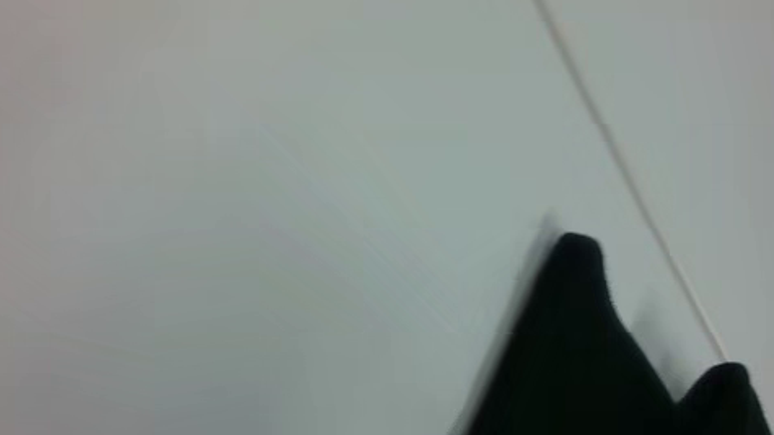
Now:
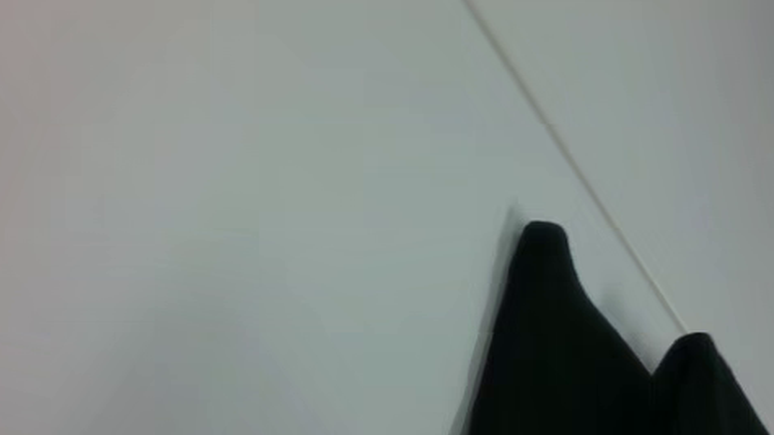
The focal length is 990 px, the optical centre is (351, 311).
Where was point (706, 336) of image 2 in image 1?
[741, 367]
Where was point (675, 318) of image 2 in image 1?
[715, 343]
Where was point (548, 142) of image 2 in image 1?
[601, 149]
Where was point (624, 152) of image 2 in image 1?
[686, 166]
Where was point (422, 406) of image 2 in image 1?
[417, 414]
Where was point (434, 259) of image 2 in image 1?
[453, 263]
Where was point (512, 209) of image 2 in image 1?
[548, 216]
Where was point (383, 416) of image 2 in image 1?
[372, 420]
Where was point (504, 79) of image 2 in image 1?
[561, 79]
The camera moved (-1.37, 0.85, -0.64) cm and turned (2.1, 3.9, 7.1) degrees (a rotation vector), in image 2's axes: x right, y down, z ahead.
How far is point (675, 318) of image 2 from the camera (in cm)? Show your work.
Same point in image 1: (715, 343)
Lens distortion: small
Without the rotation = (715, 343) rotated by (-2.1, -3.9, -7.1) degrees = (644, 338)
Disparity in x = 644 - 675 = -31 px
Pixels from centre = 644 - 351 = 293 px
Depth = (focal length * move right - pixels from centre * move ahead) / disparity = (990 * (-1.37) - 293 * (-0.64)) / (-31) = (-1356.3 - (-187.52)) / (-31) = -1168.78 / (-31) = 37.7 cm
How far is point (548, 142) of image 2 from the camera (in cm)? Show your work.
Same point in image 1: (601, 149)
Lens distortion: small
Without the rotation = (601, 149) rotated by (-2.1, -3.9, -7.1) degrees = (510, 163)
Disparity in x = 510 - 548 = -38 px
Pixels from centre = 510 - 351 = 159 px
Depth = (focal length * move right - pixels from centre * move ahead) / disparity = (990 * (-1.37) - 159 * (-0.64)) / (-38) = (-1356.3 - (-101.76)) / (-38) = -1254.54 / (-38) = 33.0 cm
